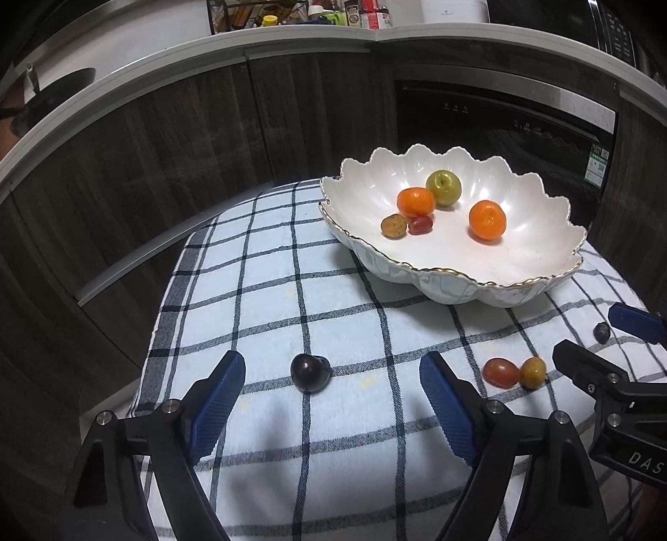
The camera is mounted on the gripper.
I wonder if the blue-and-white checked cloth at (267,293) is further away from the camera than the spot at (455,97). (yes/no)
no
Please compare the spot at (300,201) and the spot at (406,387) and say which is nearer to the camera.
the spot at (406,387)
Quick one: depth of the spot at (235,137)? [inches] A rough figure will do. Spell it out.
nineteen inches
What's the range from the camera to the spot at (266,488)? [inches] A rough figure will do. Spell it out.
four inches
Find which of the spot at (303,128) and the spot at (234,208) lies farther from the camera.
the spot at (303,128)
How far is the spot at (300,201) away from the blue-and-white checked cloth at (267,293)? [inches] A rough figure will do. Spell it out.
seven inches
